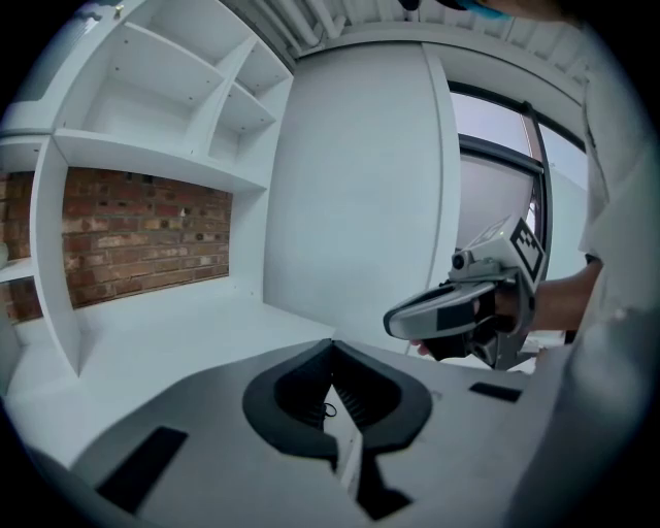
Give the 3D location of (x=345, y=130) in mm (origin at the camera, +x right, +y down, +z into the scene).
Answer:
(104, -826, 783)

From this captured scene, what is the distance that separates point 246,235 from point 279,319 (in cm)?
41.0

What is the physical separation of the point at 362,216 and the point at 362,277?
342mm

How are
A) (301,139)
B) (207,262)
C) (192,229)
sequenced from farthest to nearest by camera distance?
(301,139) > (207,262) > (192,229)

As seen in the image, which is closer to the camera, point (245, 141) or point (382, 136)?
point (245, 141)

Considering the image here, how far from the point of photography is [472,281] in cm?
13.9

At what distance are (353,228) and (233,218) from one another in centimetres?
63.5

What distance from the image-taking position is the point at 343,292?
35.35 inches

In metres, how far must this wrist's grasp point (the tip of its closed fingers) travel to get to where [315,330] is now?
0.476

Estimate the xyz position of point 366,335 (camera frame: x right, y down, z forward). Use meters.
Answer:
(0.226, 0.434, 0.877)

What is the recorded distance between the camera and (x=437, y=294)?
16.8 cm

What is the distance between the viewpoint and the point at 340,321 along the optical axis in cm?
92.5

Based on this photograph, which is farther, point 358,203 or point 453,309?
point 358,203

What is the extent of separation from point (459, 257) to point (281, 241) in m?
0.990

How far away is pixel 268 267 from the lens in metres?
1.074

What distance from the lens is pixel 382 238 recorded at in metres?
0.796

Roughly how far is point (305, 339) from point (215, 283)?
544mm

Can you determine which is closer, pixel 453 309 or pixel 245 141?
pixel 453 309

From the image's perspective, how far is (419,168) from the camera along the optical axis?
684 millimetres

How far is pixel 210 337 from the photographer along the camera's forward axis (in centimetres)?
39.2

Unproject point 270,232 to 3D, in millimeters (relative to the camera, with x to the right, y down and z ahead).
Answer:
(-408, -220, 1036)

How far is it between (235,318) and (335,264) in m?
0.581

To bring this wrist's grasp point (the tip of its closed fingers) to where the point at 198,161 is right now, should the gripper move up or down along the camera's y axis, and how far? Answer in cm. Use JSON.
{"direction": "up", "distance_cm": 35.1}

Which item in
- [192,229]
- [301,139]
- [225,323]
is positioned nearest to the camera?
[225,323]

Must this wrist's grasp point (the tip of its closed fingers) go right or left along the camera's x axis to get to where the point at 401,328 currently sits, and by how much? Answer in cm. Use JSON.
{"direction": "right", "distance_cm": 5.9}

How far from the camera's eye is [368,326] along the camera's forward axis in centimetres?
86.6

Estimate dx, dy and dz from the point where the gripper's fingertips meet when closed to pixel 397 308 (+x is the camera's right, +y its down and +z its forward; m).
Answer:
(0.059, -0.009, 0.032)
